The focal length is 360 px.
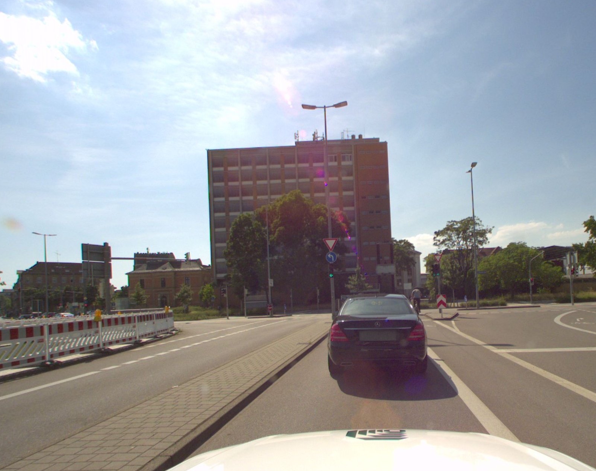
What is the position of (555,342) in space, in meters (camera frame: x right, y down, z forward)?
(7.38, 2.94, 8.97)

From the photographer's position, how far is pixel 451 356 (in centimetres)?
774

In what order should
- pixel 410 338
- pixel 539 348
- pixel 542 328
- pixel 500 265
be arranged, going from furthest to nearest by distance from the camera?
pixel 500 265 → pixel 542 328 → pixel 539 348 → pixel 410 338

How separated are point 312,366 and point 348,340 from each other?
1.80 metres

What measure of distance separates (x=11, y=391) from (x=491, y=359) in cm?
945

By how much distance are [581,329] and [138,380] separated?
46.1 ft

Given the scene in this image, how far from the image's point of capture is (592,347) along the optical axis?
7.76 meters

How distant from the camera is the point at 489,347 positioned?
8.81 m

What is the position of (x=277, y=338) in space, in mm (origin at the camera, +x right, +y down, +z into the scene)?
(-686, 3640, 13065)

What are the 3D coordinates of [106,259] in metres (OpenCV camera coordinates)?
(-13.23, 1.90, 29.26)

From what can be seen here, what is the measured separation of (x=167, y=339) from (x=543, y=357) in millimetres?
15120

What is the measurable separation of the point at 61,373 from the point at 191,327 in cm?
1644

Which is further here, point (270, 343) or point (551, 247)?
point (551, 247)

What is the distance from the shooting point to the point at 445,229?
6940cm

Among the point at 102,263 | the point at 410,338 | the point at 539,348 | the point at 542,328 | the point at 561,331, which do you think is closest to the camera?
the point at 410,338

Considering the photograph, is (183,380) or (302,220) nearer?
(183,380)

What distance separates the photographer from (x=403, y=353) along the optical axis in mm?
5593

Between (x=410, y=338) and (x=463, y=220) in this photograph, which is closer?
(x=410, y=338)

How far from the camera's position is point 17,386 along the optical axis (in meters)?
8.28

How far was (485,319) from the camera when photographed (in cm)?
1726

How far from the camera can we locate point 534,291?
51447 mm

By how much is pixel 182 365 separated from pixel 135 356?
3371 millimetres

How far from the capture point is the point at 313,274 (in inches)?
2317
